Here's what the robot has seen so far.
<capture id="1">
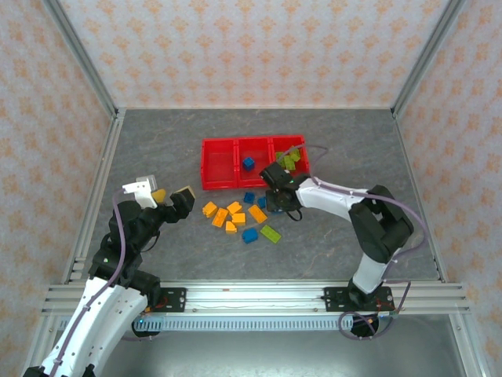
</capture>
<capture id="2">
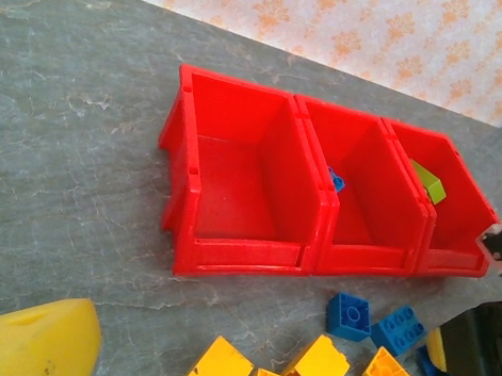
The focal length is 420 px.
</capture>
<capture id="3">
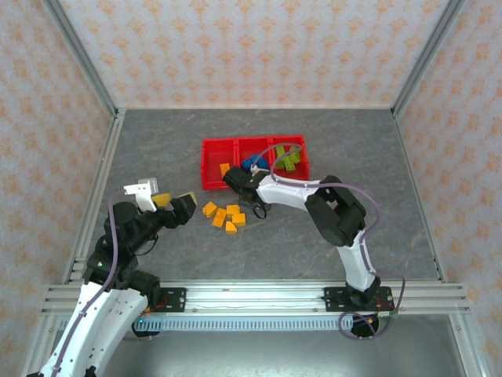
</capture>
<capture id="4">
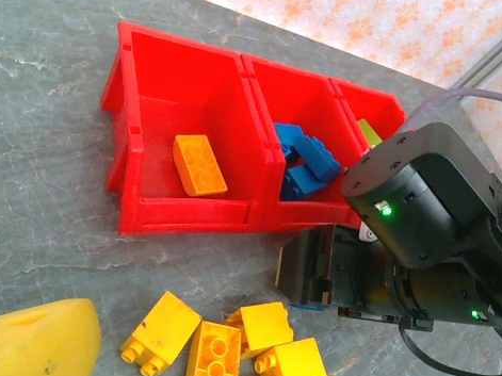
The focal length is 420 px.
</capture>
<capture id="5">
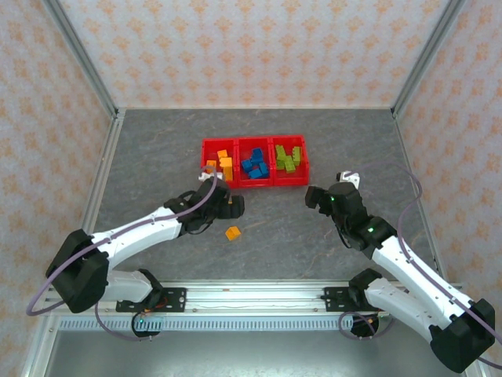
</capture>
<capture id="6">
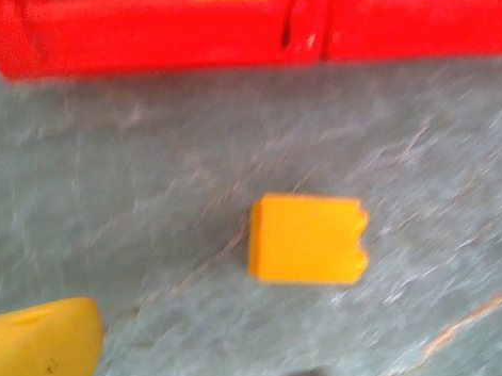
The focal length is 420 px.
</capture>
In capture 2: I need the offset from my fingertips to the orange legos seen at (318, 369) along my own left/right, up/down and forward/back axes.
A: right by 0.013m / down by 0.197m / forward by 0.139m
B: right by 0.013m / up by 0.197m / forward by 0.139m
A
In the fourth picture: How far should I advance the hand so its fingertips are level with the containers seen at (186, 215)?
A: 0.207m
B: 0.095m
A
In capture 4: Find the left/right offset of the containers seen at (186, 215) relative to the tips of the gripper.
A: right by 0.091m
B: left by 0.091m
B
